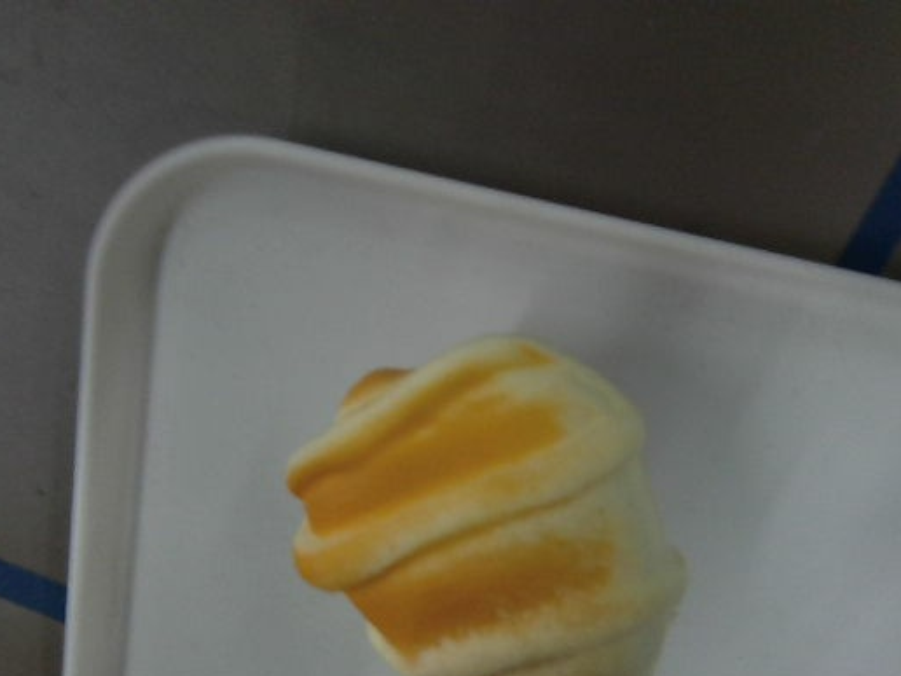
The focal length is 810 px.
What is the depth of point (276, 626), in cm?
19.7
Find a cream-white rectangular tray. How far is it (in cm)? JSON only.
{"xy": [830, 409], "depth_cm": 18.3}
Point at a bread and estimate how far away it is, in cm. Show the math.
Location: (474, 489)
Edge pixels: (357, 382), (649, 674)
Size in pixels = √((649 - 357)² + (674 - 382)²) = 413 px
Real size ≈ 6.6 cm
Distance = focal length · real size / size in pixels = 810 · 6.6 / 413 = 12.9 cm
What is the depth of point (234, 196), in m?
0.167
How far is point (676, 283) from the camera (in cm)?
17.4
